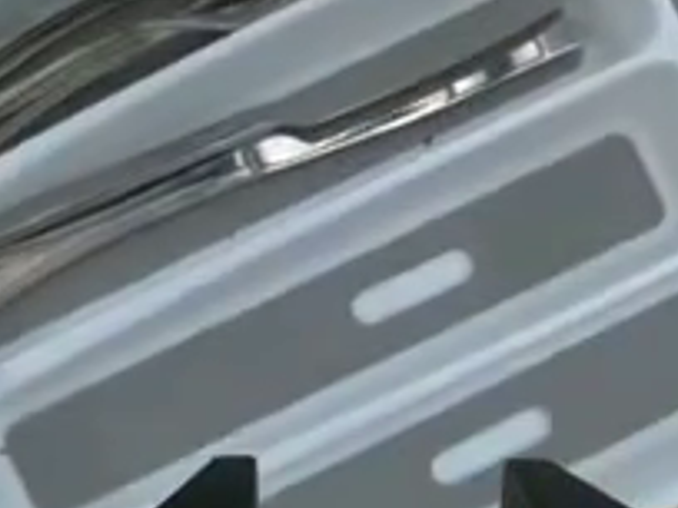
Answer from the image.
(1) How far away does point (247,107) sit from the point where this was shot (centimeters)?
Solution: Somewhere near 36.6 cm.
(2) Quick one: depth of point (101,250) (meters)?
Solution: Approximately 0.358 m.
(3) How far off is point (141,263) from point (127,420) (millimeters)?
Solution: I get 52 mm.
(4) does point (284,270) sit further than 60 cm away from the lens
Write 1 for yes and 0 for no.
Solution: 0
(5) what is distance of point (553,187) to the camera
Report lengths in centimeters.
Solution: It's about 37.1 cm away.
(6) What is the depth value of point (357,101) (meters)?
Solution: Looks like 0.370 m.
